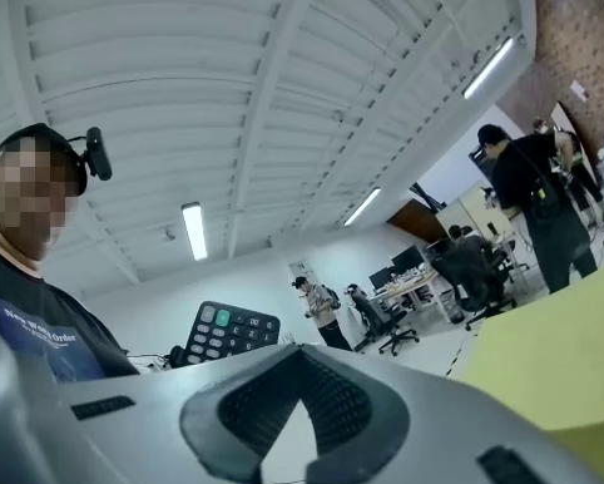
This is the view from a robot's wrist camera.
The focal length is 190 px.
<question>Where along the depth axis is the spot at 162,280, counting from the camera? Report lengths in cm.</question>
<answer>Around 276.8 cm.</answer>
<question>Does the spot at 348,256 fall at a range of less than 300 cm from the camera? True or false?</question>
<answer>False.</answer>
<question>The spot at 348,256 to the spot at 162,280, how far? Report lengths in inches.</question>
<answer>155.4 in or so.</answer>
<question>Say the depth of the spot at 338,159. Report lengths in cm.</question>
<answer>The spot at 338,159 sits about 267.2 cm away.</answer>
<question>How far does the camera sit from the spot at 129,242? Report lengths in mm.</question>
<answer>Looks like 1995 mm.</answer>
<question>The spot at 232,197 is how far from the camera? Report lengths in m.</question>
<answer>2.350 m.</answer>
